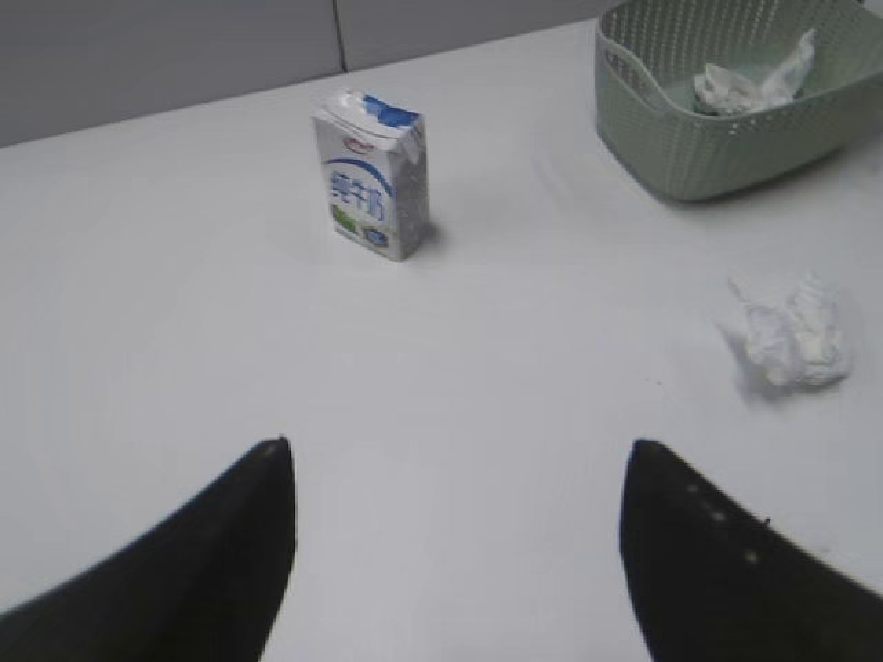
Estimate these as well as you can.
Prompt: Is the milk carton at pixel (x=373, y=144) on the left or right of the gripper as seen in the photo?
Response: Left.

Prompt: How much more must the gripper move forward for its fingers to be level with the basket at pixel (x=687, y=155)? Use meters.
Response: 0.357 m.

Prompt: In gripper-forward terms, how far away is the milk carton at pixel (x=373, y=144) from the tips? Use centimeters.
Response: 31.2 cm.

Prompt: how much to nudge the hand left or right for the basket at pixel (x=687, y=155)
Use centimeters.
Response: Right 15.8 cm.

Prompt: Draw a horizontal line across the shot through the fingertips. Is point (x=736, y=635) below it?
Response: Yes.

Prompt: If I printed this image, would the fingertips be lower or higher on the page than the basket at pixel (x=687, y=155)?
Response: Lower.

